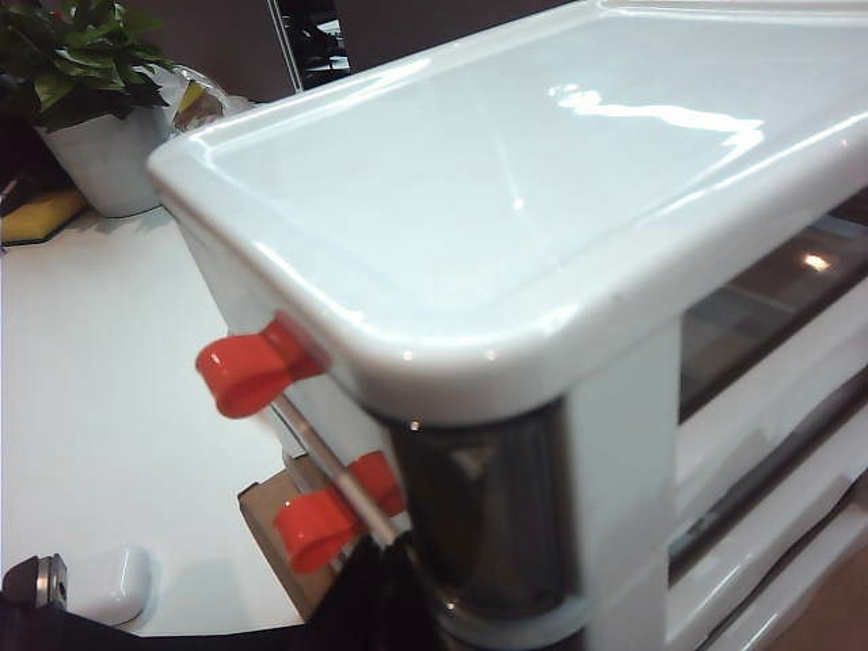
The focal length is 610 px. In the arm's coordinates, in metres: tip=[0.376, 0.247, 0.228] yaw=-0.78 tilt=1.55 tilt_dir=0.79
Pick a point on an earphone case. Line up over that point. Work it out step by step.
Earphone case: at (110, 585)
Spot straight below the gripper: (384, 563)
Offset right in the image ~ -0.196 m
Offset up in the image ~ 0.138 m (measured in the arm's xy plane; from this camera angle, the point appears below the landing spot)
Image right, in the arm's axes = (cos(yaw), sin(yaw)) = (cos(-0.78), sin(-0.78)) = (0.711, -0.703)
Image up, in the arm's axes = (-sin(yaw), cos(yaw)) = (0.703, 0.711)
Move = offset right * image right + offset up * image up = -0.196 * (0.711, -0.703) + 0.138 * (0.703, 0.711) = (-0.042, 0.236) m
Target = tip + move = (0.376, 0.247) + (-0.042, 0.236) = (0.334, 0.483) m
Distance to move = sqrt((-0.042)**2 + 0.236**2) = 0.240 m
Lined up already (within 0.02 m)? 0.240 >= 0.02, so no
